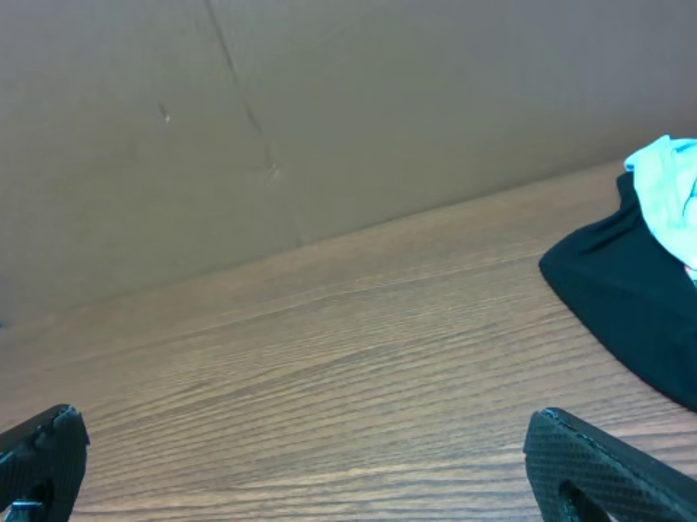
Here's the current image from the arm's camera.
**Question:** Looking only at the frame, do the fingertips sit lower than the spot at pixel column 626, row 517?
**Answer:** No.

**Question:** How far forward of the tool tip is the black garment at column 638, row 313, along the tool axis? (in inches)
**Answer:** 8.2 inches.

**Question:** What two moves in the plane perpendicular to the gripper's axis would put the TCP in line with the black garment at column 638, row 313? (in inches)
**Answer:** 9.0 inches right and 3.9 inches down.

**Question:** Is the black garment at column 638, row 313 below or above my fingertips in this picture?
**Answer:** Above.

